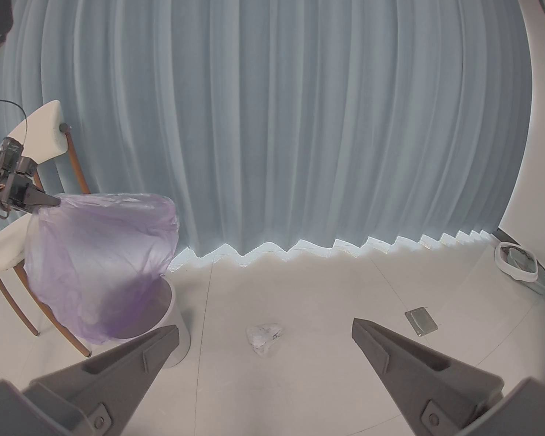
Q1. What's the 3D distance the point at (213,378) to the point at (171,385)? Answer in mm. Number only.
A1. 126

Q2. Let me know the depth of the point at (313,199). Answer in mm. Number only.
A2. 800

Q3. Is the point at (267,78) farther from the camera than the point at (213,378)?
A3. Yes.

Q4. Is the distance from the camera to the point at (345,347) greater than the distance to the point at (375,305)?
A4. No.

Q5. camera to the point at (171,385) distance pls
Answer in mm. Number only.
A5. 371

